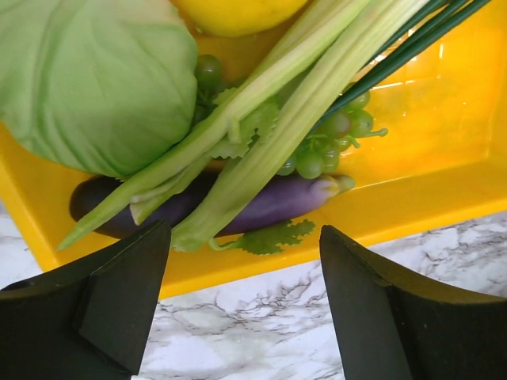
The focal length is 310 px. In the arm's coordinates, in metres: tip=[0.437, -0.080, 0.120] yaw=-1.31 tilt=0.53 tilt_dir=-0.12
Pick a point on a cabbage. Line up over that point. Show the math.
Cabbage: at (99, 83)
Where the gripper would land: (236, 215)
Offset right in the image ~ -0.055 m
Offset up in the image ~ 0.069 m
Image right, in the arm's axes = (cos(yaw), sin(yaw)) = (cos(-1.31), sin(-1.31)) = (0.258, -0.966)
Image up, in the arm's axes = (-sin(yaw), cos(yaw)) = (0.966, 0.258)
Move = offset right * image right + offset up * image up = -0.055 * (0.258, -0.966) + 0.069 * (0.966, 0.258) = (0.052, 0.071) m
Target = tip + move = (0.437, -0.080) + (0.052, 0.071) = (0.489, -0.009) m
Length of the move = sqrt(0.052**2 + 0.071**2) = 0.088 m
Lined up to begin with (within 0.02 m)? 0.088 >= 0.02, so no
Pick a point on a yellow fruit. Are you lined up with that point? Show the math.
Yellow fruit: at (230, 19)
Where the gripper would land: (236, 215)
Offset right in the image ~ 0.004 m
Offset up in the image ~ 0.096 m
Image right, in the arm's axes = (cos(yaw), sin(yaw)) = (cos(-1.31), sin(-1.31)) = (0.258, -0.966)
Image up, in the arm's axes = (-sin(yaw), cos(yaw)) = (0.966, 0.258)
Move = offset right * image right + offset up * image up = 0.004 * (0.258, -0.966) + 0.096 * (0.966, 0.258) = (0.094, 0.021) m
Target = tip + move = (0.437, -0.080) + (0.094, 0.021) = (0.531, -0.059) m
Length of the move = sqrt(0.094**2 + 0.021**2) = 0.096 m
Lined up (within 0.02 m)? 0.096 >= 0.02, so no
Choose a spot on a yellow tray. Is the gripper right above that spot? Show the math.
Yellow tray: at (433, 174)
Where the gripper would land: (236, 215)
Offset right in the image ~ 0.188 m
Offset up in the image ~ -0.015 m, after correcting for the viewing angle (in raw pixels, the point is above the landing spot)
Image right, in the arm's axes = (cos(yaw), sin(yaw)) = (cos(-1.31), sin(-1.31)) = (0.258, -0.966)
Image up, in the arm's axes = (-sin(yaw), cos(yaw)) = (0.966, 0.258)
Move = offset right * image right + offset up * image up = 0.188 * (0.258, -0.966) + (-0.015) * (0.966, 0.258) = (0.034, -0.185) m
Target = tip + move = (0.437, -0.080) + (0.034, -0.185) = (0.471, -0.265) m
Length of the move = sqrt(0.034**2 + (-0.185)**2) = 0.188 m
Lined up (within 0.02 m)? 0.188 >= 0.02, so no
